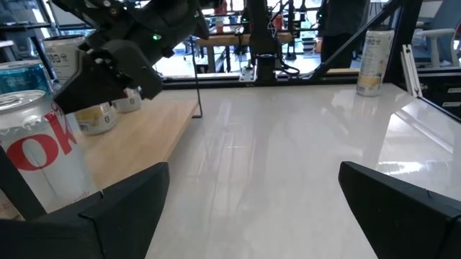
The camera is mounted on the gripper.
The way the blue can at pixel x=24, y=76 must go, vertically in the frame, to land at the white can at pixel x=95, y=117 is down.
If the robot picked up the blue can at pixel x=24, y=76, it would carry it to the white can at pixel x=95, y=117 by moving it to the right in the frame.
